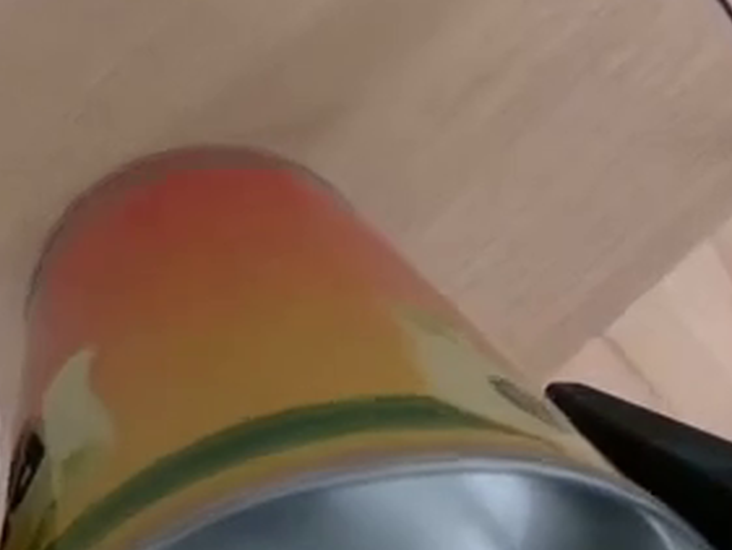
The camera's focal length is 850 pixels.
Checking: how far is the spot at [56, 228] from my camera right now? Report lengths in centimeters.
Looks like 14.4 centimeters.
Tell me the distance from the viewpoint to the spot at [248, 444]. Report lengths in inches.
Maybe 2.9 inches.
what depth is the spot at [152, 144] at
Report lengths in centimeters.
The camera is 14.4 centimeters from the spot at [152, 144].
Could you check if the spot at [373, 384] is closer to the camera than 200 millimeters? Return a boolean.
True
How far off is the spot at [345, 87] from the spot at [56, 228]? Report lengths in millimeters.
Somewhere around 57 millimeters.
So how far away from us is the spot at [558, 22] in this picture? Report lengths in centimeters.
It's roughly 15.9 centimeters from the lens.
